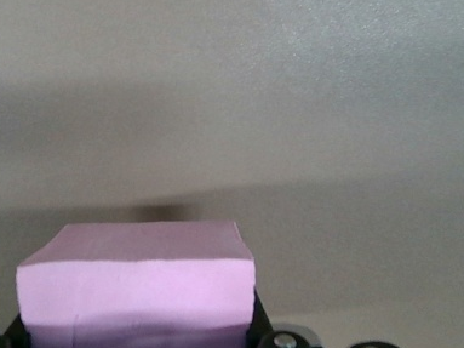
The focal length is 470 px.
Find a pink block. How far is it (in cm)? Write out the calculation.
Position in the image: (136, 312)
Edges: (22, 316), (251, 316)
Apparent size = 251 − 22 = 229 px
Actual size ≈ 5.9 cm
Depth = focal length × actual size ÷ apparent size = 470 × 5.9 ÷ 229 = 12.1 cm
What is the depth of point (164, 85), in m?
0.209
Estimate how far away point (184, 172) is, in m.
0.214
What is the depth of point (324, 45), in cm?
21.0
